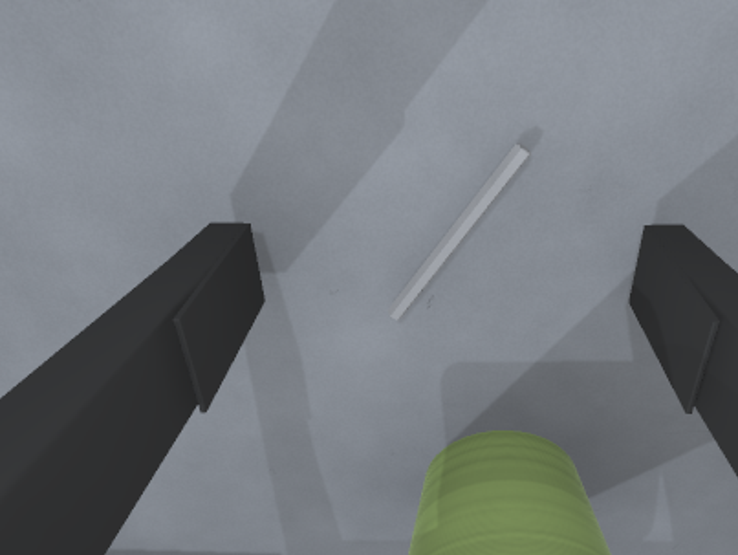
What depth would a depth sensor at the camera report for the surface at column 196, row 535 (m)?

0.216 m from the camera.

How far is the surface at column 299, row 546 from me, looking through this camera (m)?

0.214 m from the camera.

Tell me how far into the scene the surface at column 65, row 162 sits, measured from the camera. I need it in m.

I'd say 0.134 m.

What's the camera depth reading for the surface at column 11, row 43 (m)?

Estimated at 0.120 m.

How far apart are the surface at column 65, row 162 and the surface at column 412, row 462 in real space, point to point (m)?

Just about 0.133 m.

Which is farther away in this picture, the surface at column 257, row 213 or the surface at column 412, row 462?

The surface at column 412, row 462, by depth.

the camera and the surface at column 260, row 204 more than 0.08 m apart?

yes

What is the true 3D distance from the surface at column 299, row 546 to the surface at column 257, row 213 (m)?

I'd say 0.141 m.

